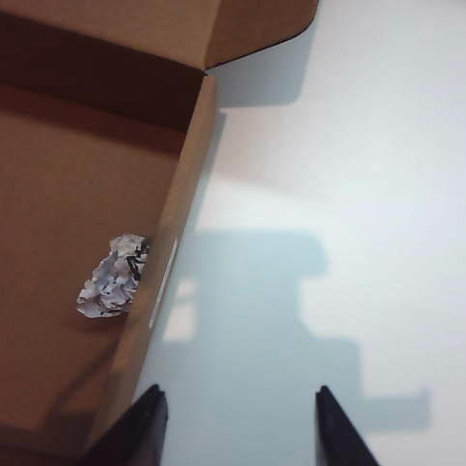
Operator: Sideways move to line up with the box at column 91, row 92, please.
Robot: Left by 4.0 inches
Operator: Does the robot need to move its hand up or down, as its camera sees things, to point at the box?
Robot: Up
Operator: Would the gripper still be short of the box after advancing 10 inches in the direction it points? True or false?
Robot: False
